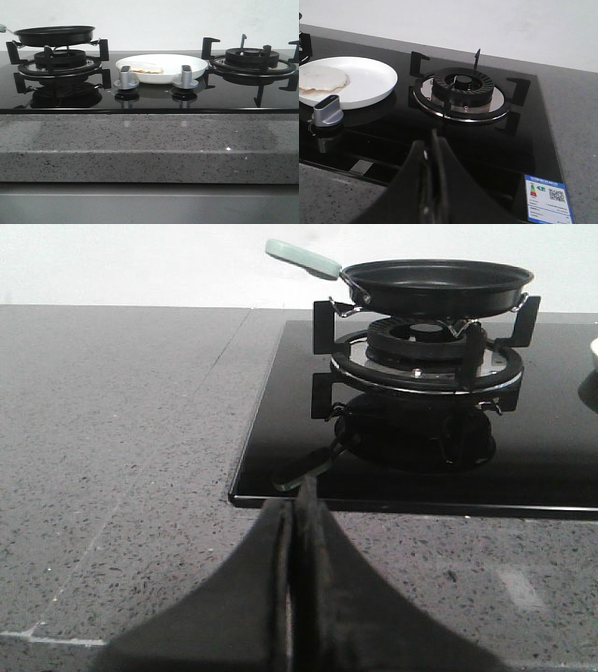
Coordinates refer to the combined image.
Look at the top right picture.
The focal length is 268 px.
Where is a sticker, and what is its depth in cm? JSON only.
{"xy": [547, 199], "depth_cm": 30.0}
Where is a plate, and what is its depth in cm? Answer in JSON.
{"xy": [369, 78], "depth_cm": 51.7}
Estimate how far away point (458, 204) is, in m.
0.065
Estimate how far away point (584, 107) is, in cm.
51.8
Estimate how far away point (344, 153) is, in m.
0.339
